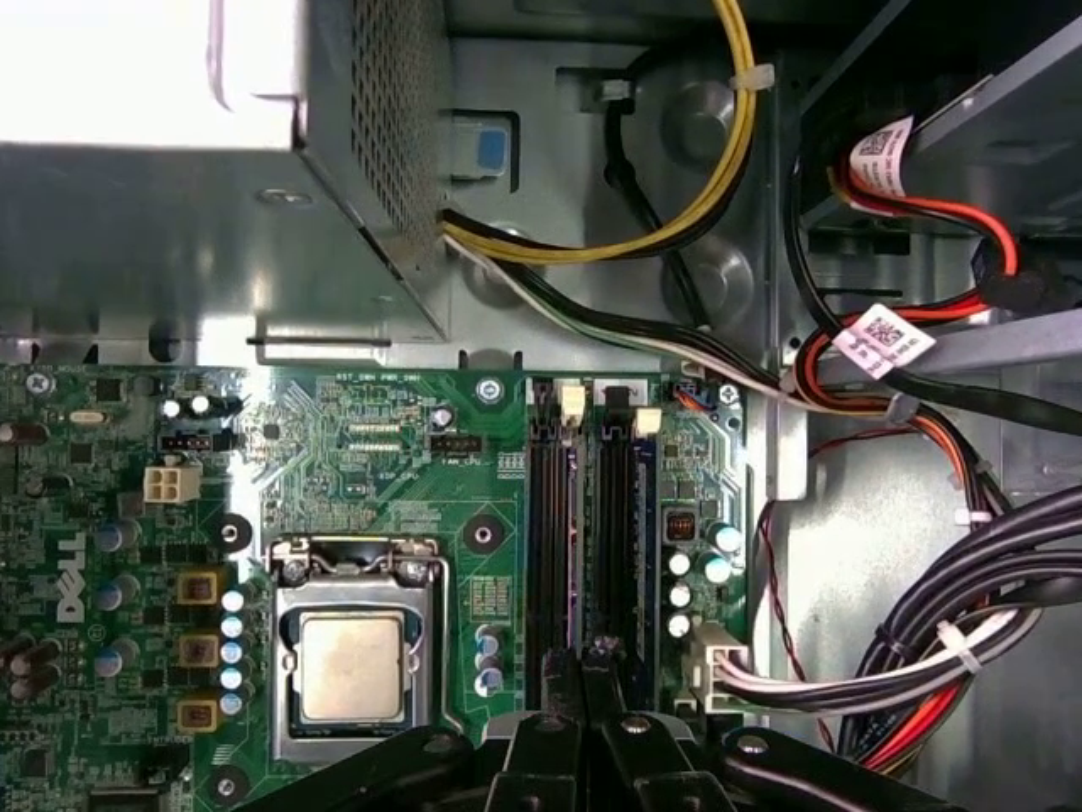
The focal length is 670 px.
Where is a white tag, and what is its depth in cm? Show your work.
Location: (876, 156)
Edges: (853, 149), (902, 155)
Size in pixels = √((902 − 853)² + (155 − 149)²) = 49 px
Real size ≈ 1.2 cm
Distance from the camera = focal length × real size / size in pixels = 670 × 1.2 / 49 = 16.4 cm
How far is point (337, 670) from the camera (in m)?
0.19
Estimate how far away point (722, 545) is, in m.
0.20
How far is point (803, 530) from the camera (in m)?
0.22
